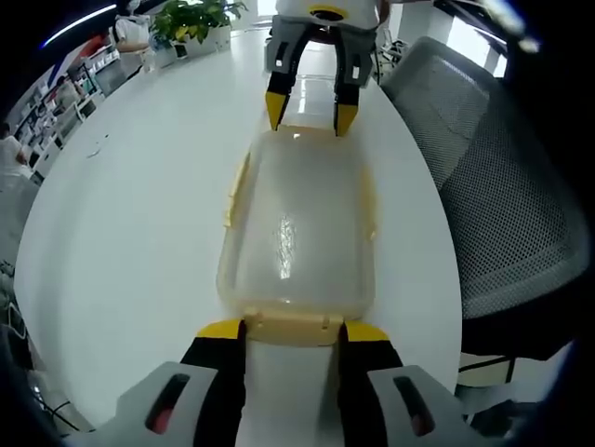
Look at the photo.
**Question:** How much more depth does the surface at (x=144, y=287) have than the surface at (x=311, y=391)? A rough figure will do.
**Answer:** Depth difference is 3 centimetres.

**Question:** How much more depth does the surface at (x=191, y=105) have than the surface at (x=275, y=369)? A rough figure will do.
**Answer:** Depth difference is 14 centimetres.

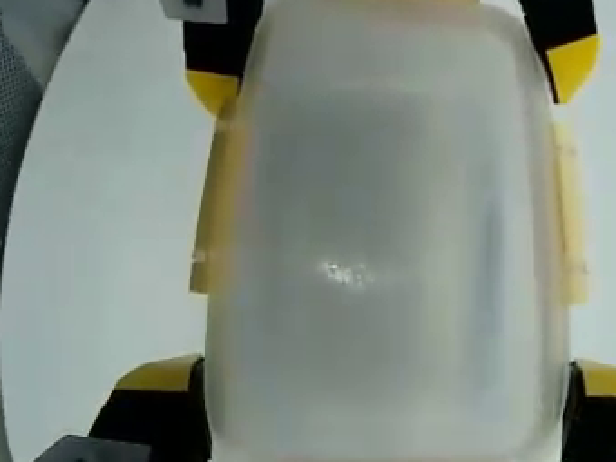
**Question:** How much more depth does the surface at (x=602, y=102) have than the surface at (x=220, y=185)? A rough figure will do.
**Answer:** Depth difference is 4 centimetres.

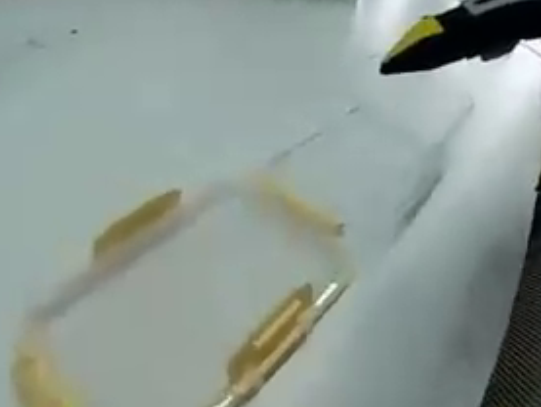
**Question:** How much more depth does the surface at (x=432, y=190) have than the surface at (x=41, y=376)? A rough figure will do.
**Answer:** Depth difference is 17 centimetres.

